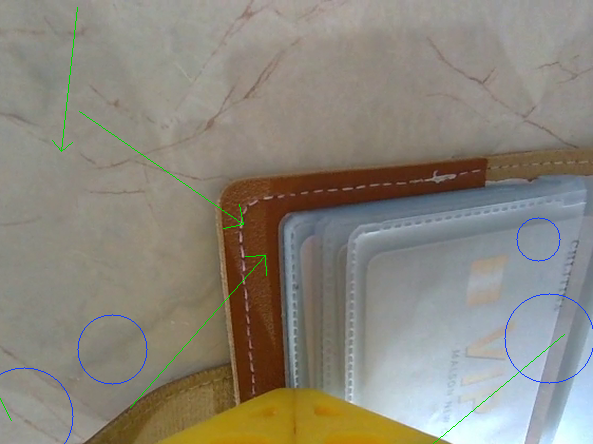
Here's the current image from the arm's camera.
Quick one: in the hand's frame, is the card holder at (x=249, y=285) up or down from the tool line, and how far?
31 mm up.
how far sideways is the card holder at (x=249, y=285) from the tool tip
9 mm to the left.
